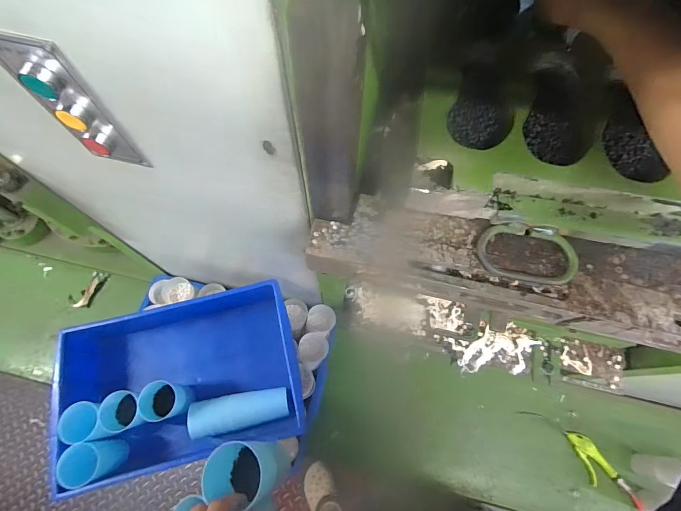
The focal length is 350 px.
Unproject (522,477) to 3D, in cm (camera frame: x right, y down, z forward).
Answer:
(45.9, 55.9, 88.6)

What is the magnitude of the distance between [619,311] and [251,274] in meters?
0.677

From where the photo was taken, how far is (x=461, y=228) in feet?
1.294

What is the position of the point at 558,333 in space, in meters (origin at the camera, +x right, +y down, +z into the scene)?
(0.430, 0.153, 0.692)

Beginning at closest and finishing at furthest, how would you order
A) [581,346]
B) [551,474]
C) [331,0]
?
1. [331,0]
2. [581,346]
3. [551,474]

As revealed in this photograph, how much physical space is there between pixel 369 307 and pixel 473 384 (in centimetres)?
44.6

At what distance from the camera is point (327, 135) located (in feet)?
0.901

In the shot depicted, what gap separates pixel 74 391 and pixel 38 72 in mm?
595

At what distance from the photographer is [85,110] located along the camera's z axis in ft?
1.045

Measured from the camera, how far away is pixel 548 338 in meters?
0.692

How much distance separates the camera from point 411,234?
39.5 cm

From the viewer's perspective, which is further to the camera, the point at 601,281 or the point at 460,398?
the point at 460,398

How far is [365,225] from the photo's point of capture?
400 mm

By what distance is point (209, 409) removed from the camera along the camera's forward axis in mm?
646

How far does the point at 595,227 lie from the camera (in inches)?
14.57

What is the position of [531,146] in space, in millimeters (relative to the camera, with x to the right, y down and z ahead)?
(215, -122, 395)

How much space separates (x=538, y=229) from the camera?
0.380 meters

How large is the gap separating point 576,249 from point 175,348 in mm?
710

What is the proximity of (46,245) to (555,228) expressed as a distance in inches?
52.24

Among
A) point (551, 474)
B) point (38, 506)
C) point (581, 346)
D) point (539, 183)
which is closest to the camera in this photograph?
point (539, 183)

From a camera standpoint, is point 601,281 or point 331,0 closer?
point 331,0

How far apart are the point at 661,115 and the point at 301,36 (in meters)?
0.289

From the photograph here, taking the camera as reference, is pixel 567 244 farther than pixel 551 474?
No
